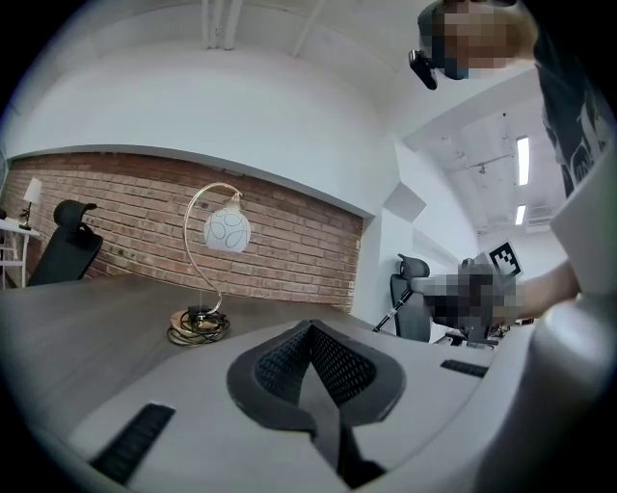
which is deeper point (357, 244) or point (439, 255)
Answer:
point (439, 255)
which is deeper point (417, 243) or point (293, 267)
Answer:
point (417, 243)
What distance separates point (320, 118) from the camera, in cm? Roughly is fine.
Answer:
about 90 centimeters
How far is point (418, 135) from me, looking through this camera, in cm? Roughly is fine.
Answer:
about 86 centimeters
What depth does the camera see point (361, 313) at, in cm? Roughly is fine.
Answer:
about 93 centimeters
